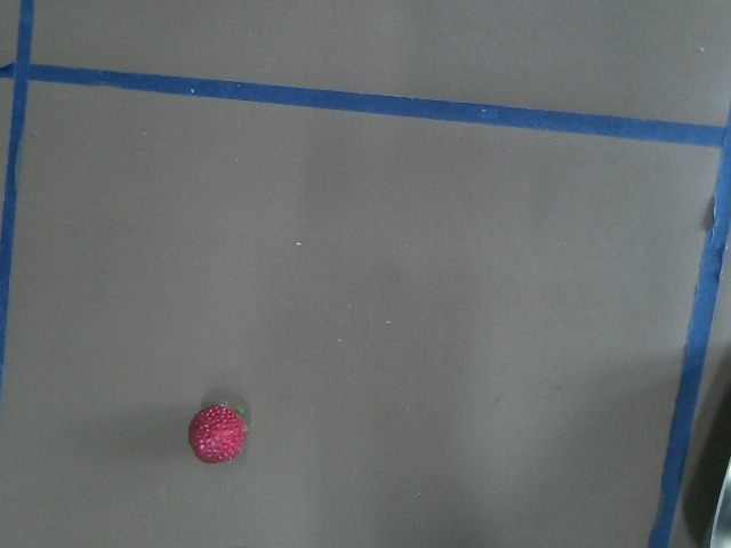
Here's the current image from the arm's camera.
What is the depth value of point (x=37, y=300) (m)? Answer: Approximately 0.326 m
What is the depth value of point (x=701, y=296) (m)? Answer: Approximately 0.264 m
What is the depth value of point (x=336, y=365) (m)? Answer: Approximately 0.298 m
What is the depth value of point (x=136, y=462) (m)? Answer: Approximately 0.322 m
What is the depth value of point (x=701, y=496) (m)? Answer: Approximately 0.270 m
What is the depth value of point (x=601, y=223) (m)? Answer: Approximately 0.270 m
